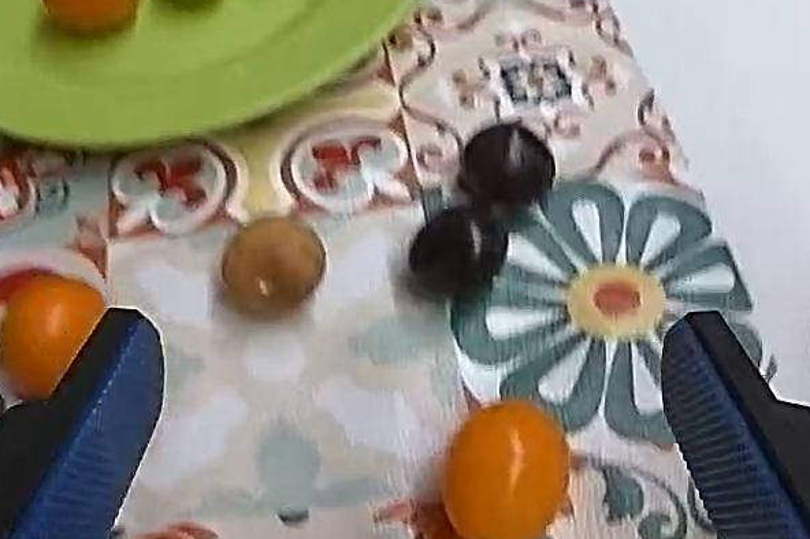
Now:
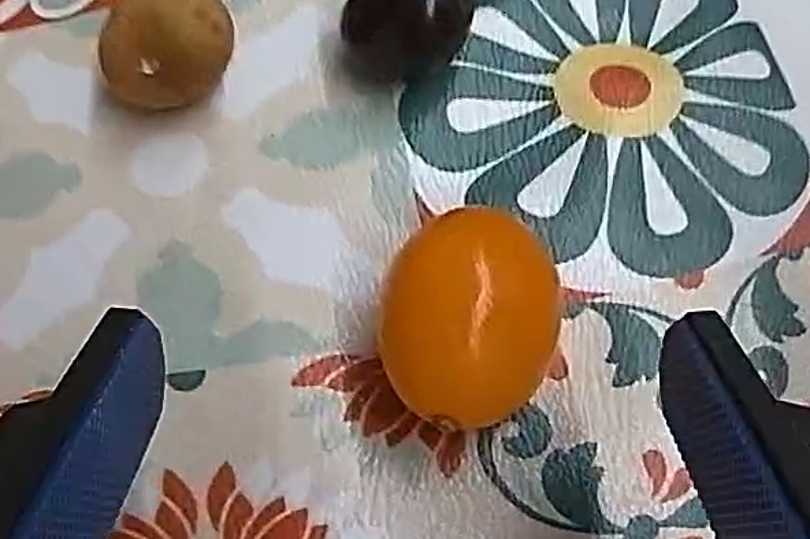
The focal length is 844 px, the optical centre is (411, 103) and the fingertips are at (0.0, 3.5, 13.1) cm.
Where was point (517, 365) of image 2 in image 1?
[539, 504]
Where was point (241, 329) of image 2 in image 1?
[334, 481]
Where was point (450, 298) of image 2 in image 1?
[493, 463]
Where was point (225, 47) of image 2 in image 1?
[319, 271]
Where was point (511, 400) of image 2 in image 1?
[533, 529]
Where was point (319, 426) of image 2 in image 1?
out of view
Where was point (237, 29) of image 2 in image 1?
[328, 257]
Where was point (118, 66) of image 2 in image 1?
[239, 284]
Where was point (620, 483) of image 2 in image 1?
out of view
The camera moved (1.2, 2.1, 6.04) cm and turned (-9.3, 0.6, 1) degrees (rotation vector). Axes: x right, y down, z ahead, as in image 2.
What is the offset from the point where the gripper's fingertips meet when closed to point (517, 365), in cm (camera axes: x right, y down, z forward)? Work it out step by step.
In image 1: (539, 504)
Lens distortion: too large to triangulate
Depth ≈ 13.1 cm
Right of the camera = (x − centre x) × depth ÷ focal length = (517 − 411) × 13.1 ÷ 844 = 1.6 cm
Down from the camera = (y − centre y) × depth ÷ focal length = (365 − 103) × 13.1 ÷ 844 = 4.1 cm
Offset = (right, down, depth) − fingertips = (1.6, 4.1, 13.1) − (0.0, 3.5, 13.1) = (1.6, 0.6, 0.0) cm
Would closing now pinch that exact spot? yes
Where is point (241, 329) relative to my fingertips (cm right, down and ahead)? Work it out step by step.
In image 1: (334, 481)
Lens distortion: noticeable, but triangulation still works here
Without the rotation = (334, 481) rotated by (9.3, -0.6, -1) degrees = (335, 328)
Disparity in x = 335 − 241 = 94 px
Pixels from centre = 335 − 411 = -76 px
Depth = (focal length × move right − pixels from centre × move ahead) ÷ disparity = (844 × 1.2 − (-76) × 6.04) ÷ 94 = (1012.8 − (-459.04)) ÷ 94 = 1471.84 ÷ 94 = 15.7 cm
Right of the camera ≈ -3.3 cm
Down from the camera ≈ 4.3 cm
Offset = (right, down, depth) − fingertips = (-3.3, 4.3, 15.7) − (0.0, 3.5, 13.1) = (-3.3, 0.8, 2.6) cm
Would closing now pinch that exact spot? no
